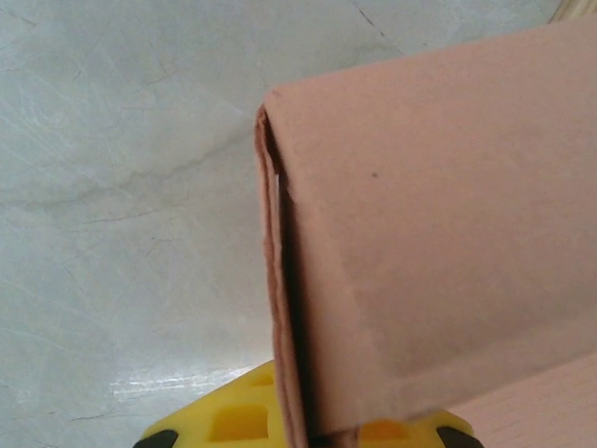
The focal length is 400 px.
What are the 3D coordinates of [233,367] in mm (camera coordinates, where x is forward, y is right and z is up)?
(212, -34, -76)

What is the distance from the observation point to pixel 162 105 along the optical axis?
0.18m

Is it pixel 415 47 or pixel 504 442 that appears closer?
pixel 504 442

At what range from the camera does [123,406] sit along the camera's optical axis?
198mm

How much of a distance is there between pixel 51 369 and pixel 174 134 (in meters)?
0.12

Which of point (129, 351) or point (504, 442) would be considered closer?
point (504, 442)

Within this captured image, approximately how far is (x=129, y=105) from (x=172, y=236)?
61mm

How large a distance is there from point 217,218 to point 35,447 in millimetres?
140

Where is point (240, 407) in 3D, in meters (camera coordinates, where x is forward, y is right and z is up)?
(0.070, -0.010, -0.032)

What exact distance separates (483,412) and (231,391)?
0.330 feet

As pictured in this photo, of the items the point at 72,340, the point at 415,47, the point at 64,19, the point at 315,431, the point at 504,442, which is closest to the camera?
the point at 315,431

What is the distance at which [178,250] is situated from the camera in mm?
192

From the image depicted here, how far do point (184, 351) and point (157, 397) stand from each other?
0.03 m

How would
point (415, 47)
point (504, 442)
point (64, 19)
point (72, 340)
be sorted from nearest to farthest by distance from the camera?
1. point (504, 442)
2. point (64, 19)
3. point (72, 340)
4. point (415, 47)

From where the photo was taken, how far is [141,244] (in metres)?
0.19

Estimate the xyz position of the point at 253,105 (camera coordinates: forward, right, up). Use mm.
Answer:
(190, -21, 56)

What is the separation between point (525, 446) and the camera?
0.14 m

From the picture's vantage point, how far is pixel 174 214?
0.619 ft

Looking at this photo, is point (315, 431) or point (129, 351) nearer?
point (315, 431)

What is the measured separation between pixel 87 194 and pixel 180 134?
48 millimetres

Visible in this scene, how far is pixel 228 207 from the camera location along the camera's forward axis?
195mm

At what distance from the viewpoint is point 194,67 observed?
0.18 m

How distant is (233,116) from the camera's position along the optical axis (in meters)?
0.19
